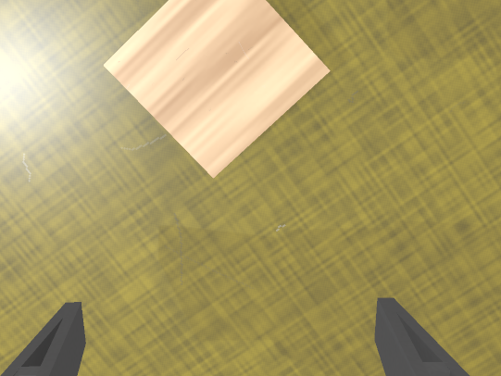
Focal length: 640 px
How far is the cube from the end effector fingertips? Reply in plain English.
Distance from the claw tips to the cube is estimated at 5.9 cm.
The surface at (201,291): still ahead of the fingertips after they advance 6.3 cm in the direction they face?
No
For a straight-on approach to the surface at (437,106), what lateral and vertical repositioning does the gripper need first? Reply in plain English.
Relative to where the gripper currently aims, the surface at (437,106) lies 6.1 cm to the right and 3.4 cm up.
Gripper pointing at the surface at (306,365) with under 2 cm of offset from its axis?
No
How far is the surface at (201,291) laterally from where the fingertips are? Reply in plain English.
Taken left-right from the claw, the surface at (201,291) is located 0.8 cm to the left.
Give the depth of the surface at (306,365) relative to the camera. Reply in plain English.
The distance between the lens and the surface at (306,365) is 20.3 cm.
